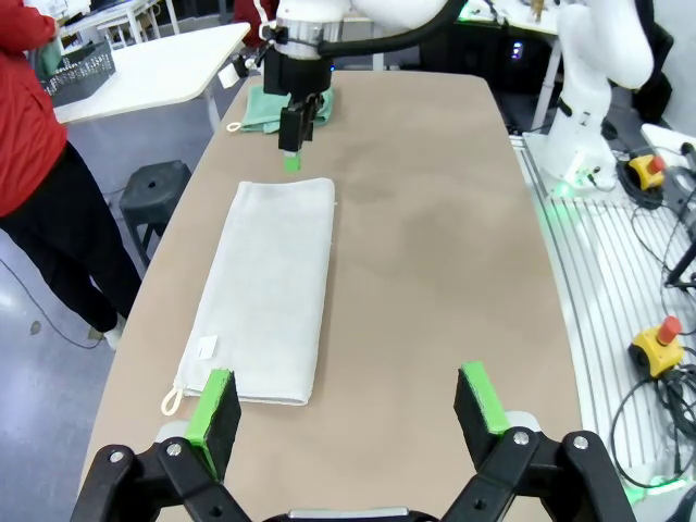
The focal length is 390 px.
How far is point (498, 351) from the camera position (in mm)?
451

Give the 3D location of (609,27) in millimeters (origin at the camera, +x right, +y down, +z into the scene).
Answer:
(450, -412, 474)

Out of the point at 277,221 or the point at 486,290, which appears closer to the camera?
the point at 486,290

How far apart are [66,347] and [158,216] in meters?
0.79

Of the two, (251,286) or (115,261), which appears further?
(115,261)

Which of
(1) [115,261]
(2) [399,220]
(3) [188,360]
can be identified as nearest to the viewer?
(3) [188,360]

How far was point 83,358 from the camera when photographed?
4.679ft

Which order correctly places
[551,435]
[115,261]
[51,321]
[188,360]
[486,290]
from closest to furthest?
[551,435]
[188,360]
[486,290]
[115,261]
[51,321]

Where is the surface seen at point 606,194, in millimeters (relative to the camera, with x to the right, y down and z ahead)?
(623, -178, 793)

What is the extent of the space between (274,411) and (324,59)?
17.12 inches

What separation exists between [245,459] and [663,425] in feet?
2.19

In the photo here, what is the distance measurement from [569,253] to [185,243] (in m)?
0.71

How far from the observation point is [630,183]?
2.648 ft

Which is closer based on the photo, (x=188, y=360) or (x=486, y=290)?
(x=188, y=360)

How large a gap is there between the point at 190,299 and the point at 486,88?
0.79m

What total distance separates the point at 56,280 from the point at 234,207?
2.732ft

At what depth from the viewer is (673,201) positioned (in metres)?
0.77

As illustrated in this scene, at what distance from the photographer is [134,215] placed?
4.535 feet

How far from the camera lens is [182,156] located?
2.23 meters

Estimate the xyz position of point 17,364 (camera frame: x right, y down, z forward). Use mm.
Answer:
(-1601, 471, 1393)

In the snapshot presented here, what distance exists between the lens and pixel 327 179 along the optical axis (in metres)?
0.64

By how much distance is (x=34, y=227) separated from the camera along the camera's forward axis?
0.74 m

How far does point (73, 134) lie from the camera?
259.7cm
